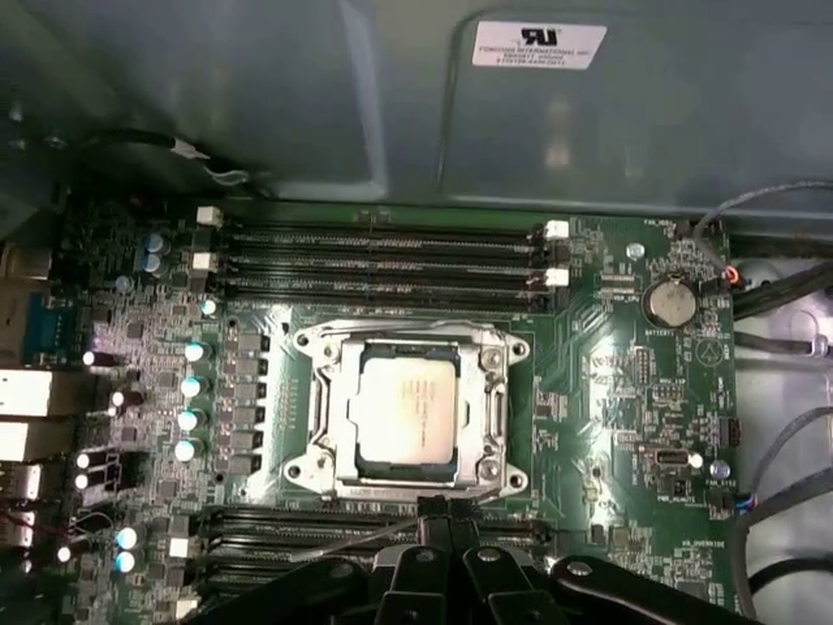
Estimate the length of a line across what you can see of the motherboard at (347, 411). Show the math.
Physical size ≈ 28.2 cm
Endpoints: (85, 411), (734, 411)
Size in the image = 734 - 85 = 649 px
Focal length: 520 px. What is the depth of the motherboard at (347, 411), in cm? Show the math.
Depth = focal length · physical size / size in the image = 520 · 28.2 / 649 = 22.6 cm
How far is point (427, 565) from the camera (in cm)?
10.6
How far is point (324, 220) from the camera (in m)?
0.232
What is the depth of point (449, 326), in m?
0.225
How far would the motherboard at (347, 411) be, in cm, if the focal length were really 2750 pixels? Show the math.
Depth = focal length · physical size / size in the image = 2750 · 28.2 / 649 = 119.5 cm
